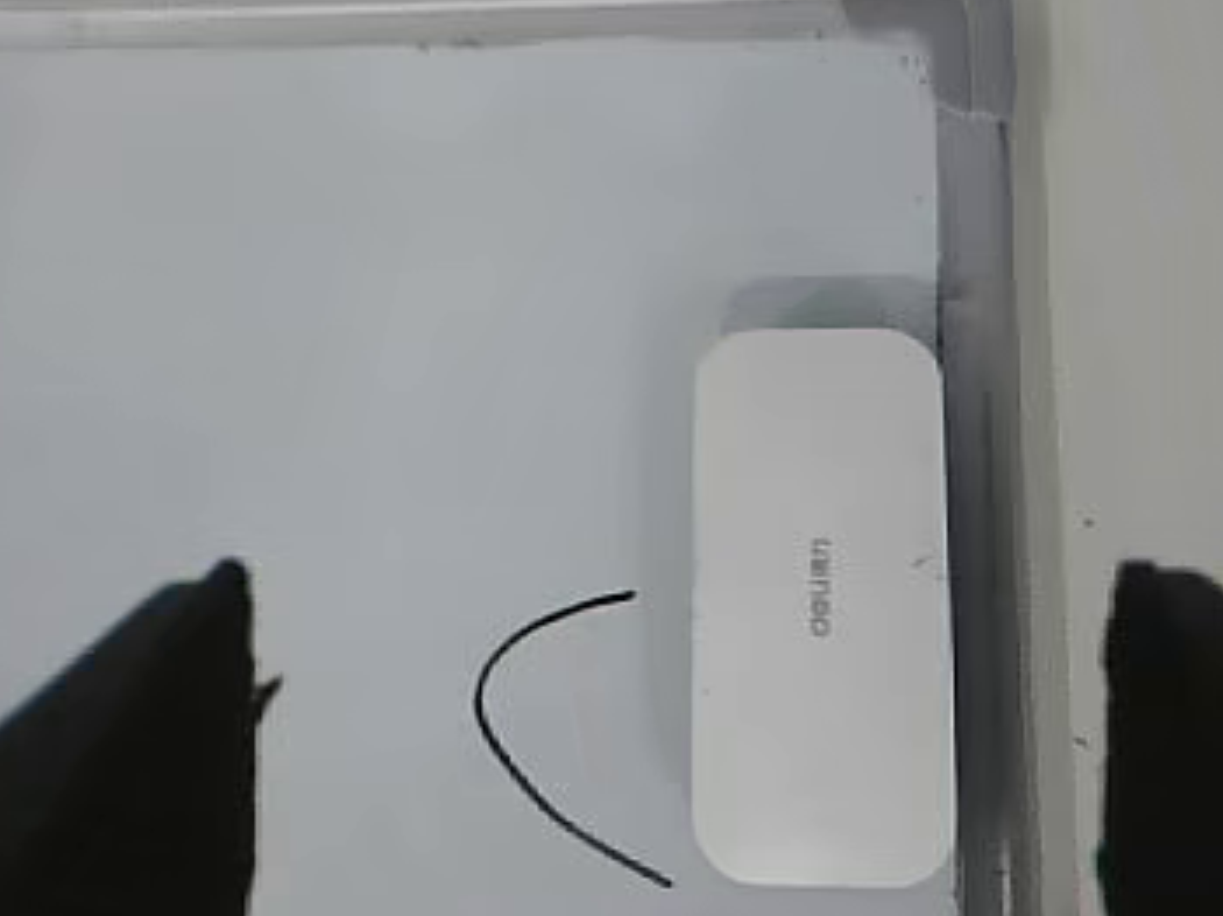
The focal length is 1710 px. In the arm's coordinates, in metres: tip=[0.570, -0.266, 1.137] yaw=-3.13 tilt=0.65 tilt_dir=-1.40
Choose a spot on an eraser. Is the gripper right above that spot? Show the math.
Eraser: pixel (819, 606)
Where the gripper would land: (801, 697)
Offset right in the image ≈ 0.004 m
Offset up in the image ≈ 0.021 m
Image right, in the arm's axes = (cos(yaw), sin(yaw)) = (cos(-3.13), sin(-3.13)) = (-1.000, -0.012)
Image up, in the arm's axes = (-sin(yaw), cos(yaw)) = (0.012, -1.000)
Move = offset right * image right + offset up * image up = 0.004 * (-1.000, -0.012) + 0.021 * (0.012, -1.000) = (-0.004, -0.021) m
New position = tip + move = (0.570, -0.266) + (-0.004, -0.021) = (0.566, -0.287) m
Distance to move = sqrt((-0.004)^2 + (-0.021)^2) = 0.021 m
Lined up (within 0.02 m)? 0.021 >= 0.02, so no
